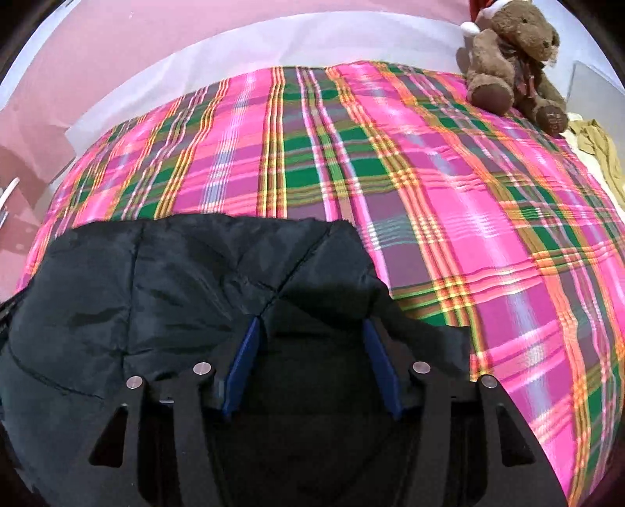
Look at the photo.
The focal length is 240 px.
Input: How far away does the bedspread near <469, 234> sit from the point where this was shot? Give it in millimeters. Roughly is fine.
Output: 184 millimetres
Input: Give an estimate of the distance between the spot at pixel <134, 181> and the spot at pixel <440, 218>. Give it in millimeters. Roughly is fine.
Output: 444 millimetres
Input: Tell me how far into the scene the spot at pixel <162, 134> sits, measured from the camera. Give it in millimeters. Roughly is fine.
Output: 382 millimetres
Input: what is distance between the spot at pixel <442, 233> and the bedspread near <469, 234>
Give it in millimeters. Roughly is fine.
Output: 29 millimetres
